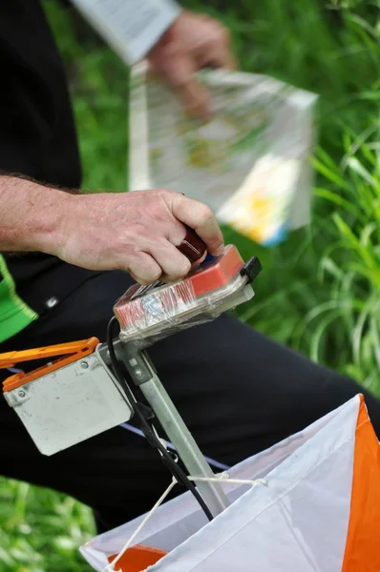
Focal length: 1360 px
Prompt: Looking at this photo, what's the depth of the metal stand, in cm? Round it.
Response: 113 cm

